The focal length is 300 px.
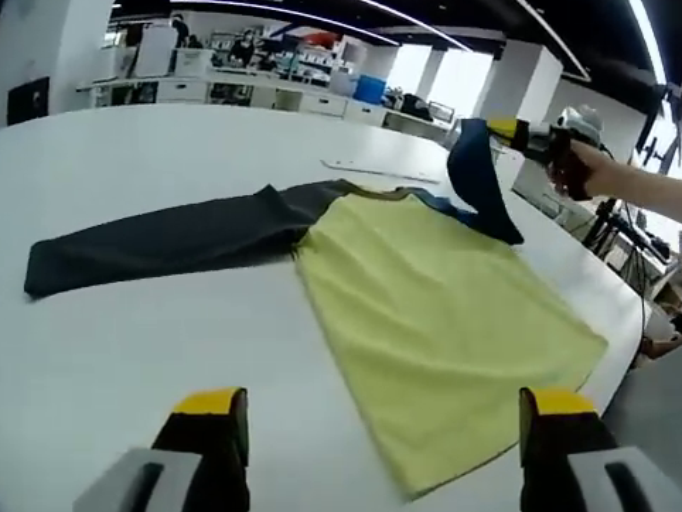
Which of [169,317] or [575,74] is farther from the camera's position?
[575,74]

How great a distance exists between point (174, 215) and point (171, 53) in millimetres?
2150

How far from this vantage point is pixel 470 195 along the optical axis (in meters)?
0.435

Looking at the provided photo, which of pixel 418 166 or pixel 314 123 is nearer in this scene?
pixel 418 166

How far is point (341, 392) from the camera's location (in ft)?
0.599

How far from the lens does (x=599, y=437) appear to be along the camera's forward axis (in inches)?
1.96

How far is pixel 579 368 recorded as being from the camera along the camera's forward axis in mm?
240

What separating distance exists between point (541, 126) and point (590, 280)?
373mm

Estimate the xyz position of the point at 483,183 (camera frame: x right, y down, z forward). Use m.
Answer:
(0.213, -0.113, 0.407)

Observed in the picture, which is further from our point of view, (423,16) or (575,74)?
(423,16)

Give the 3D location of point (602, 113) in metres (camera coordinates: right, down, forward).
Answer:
(4.098, -2.413, 3.004)

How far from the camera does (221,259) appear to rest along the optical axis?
10.39 inches

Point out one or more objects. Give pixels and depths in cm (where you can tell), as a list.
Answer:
- white table (71, 358)
- thin white strip (379, 169): 62.9 cm

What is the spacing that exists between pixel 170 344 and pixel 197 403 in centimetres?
10.7

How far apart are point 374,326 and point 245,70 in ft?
18.489

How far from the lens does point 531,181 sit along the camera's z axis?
14.153 feet

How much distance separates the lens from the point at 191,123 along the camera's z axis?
24.81 inches

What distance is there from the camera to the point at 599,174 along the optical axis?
292 millimetres
